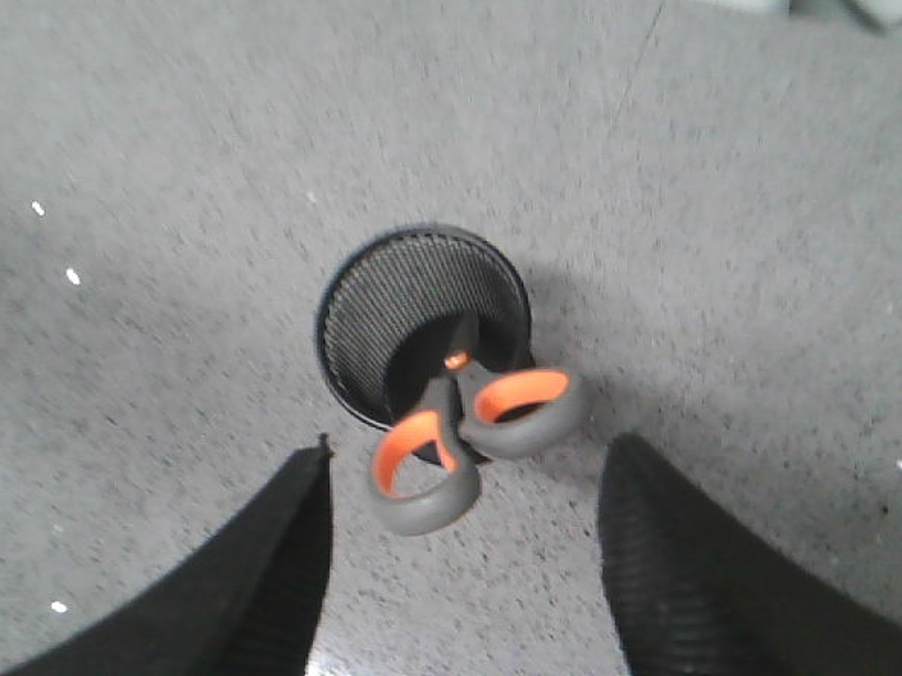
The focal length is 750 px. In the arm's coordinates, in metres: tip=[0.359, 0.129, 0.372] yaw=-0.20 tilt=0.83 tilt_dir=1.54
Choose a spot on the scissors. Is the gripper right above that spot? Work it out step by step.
Scissors: at (464, 408)
Spot straight below the gripper: (575, 604)
Error right in the picture ≈ -0.023 m
Error up in the picture ≈ 0.054 m
Picture right, in the arm's axes = (cos(yaw), sin(yaw)) = (cos(-0.20), sin(-0.20)) = (0.980, -0.199)
Picture up, in the arm's axes = (-sin(yaw), cos(yaw)) = (0.199, 0.980)
Move = error right · picture right + error up · picture up = -0.023 · (0.980, -0.199) + 0.054 · (0.199, 0.980) = (-0.012, 0.057) m
Target = tip + move = (0.359, 0.129) + (-0.012, 0.057) = (0.347, 0.186) m
Distance to move = √((-0.012)² + 0.057²) = 0.058 m
Lined up (within 0.02 m)? 0.058 ≥ 0.02, so no
